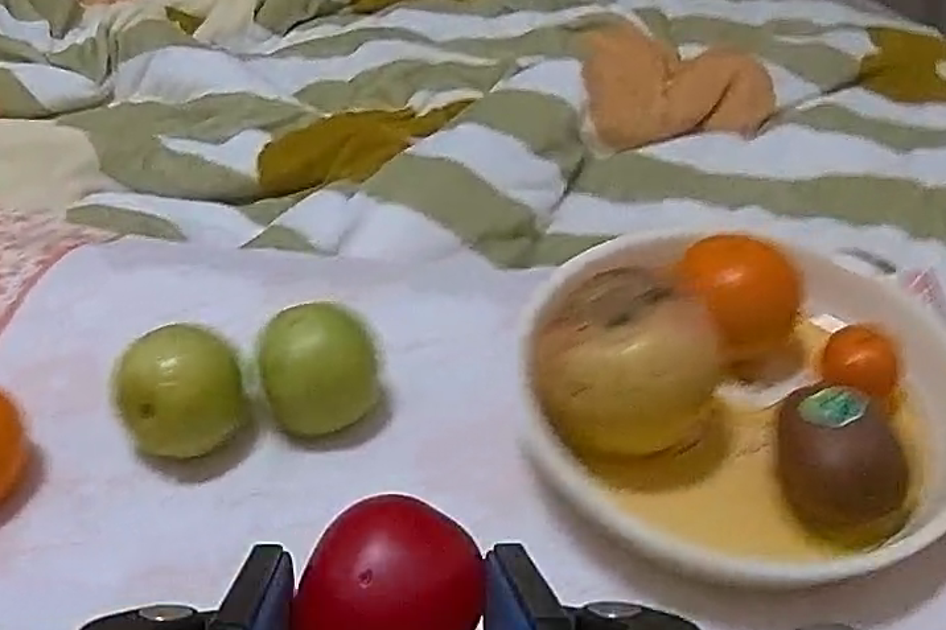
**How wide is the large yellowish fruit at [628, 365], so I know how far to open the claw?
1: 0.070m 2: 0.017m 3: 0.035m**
1

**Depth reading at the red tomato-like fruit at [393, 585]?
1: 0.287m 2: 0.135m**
2

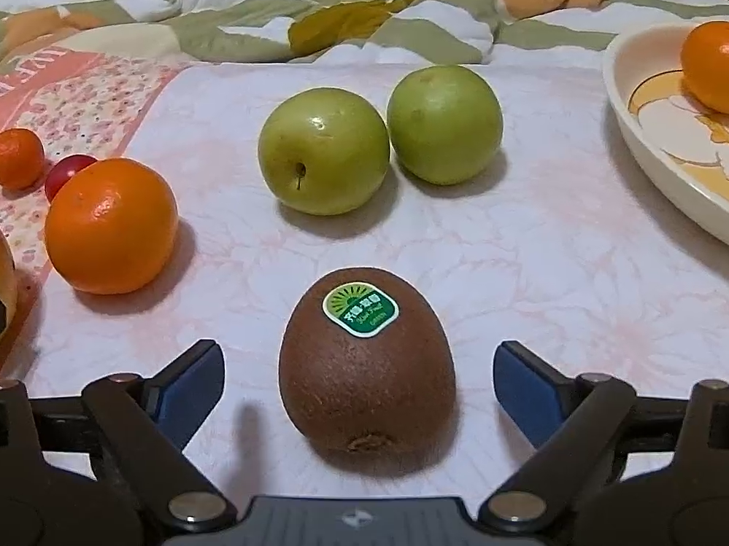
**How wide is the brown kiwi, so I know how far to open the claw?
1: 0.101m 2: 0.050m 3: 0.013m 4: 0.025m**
2

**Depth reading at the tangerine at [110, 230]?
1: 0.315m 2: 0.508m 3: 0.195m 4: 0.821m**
3

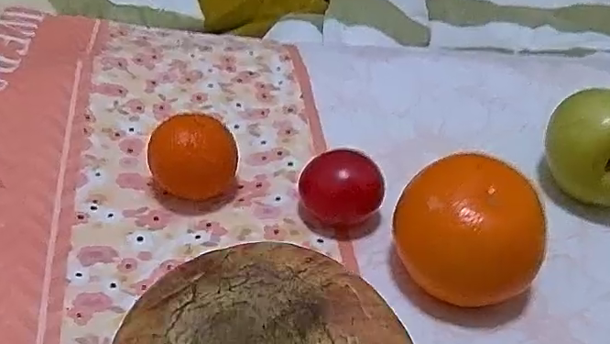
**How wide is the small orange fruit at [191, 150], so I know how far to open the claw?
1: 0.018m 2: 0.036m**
2

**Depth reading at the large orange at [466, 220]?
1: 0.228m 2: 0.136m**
1

